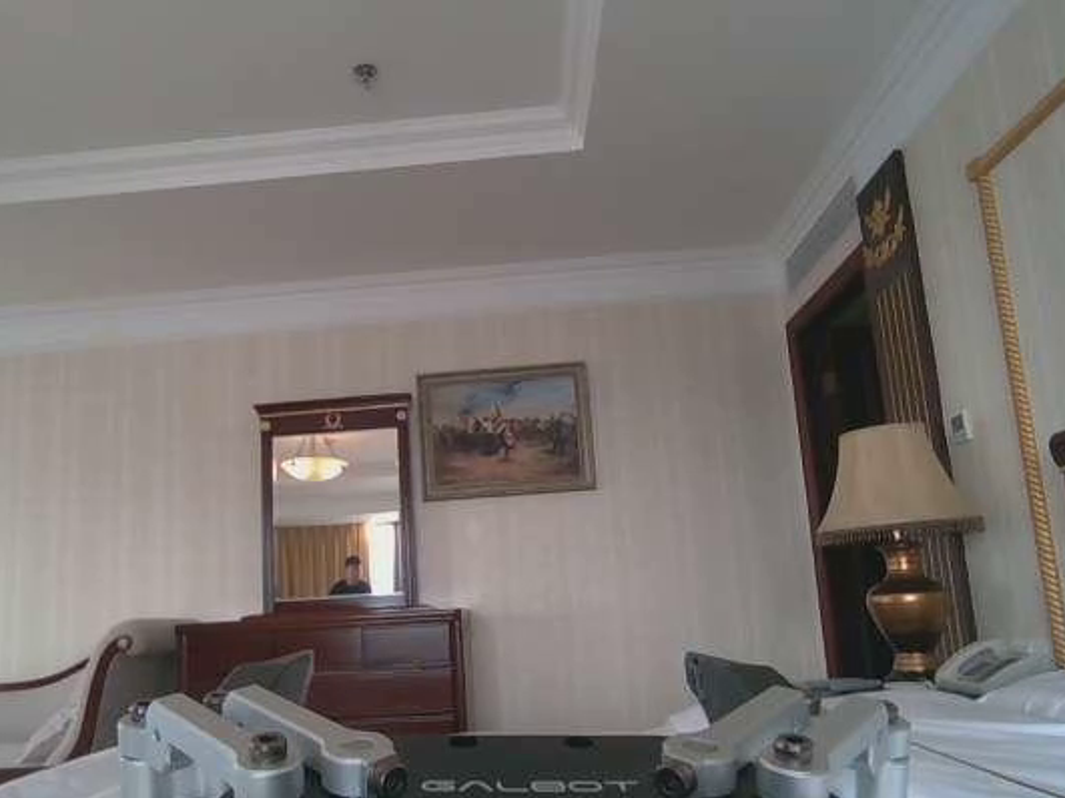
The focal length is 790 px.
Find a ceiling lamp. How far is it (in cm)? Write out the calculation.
Pixel: (315, 462)
Endpoints: (297, 480), (332, 445)
Size in the image = √((332 - 297)² + (480 - 445)²) = 49 px
True size ≈ 23.0 cm
Distance from the camera = focal length · true size / size in the image = 790 · 23.0 / 49 = 370.8 cm
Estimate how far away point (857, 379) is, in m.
3.324
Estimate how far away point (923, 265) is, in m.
2.408
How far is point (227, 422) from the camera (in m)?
3.728
